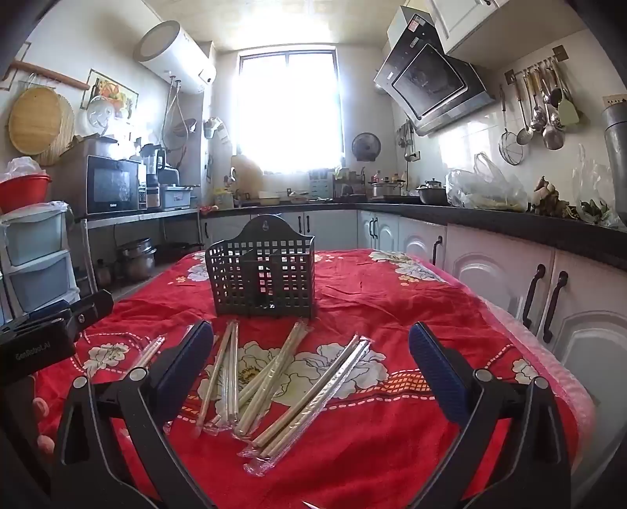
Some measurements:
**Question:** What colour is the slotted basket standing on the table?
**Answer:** Black

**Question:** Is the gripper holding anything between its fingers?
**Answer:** No, it's empty

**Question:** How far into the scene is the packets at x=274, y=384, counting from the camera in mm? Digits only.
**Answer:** 226

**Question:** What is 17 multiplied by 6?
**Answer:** 102

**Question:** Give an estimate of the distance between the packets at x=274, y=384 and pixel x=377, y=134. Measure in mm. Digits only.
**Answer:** 2487

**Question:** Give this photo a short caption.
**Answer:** Wrapped chopsticks and a basket in a kitchen

